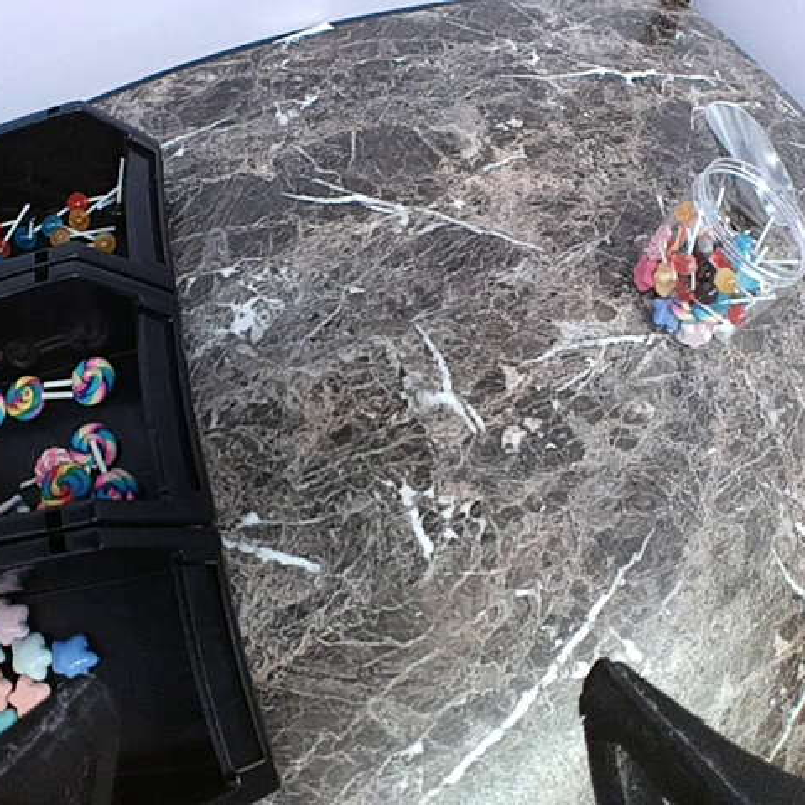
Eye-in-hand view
Is the target, the black tray at (145, 591), left or right of where the fingers are?
A. left B. right
Answer: A. left
Would the black tray at (145, 591) remain out ahead of the end effector after it moves 24 cm forward?
A. No B. Yes
Answer: A. No
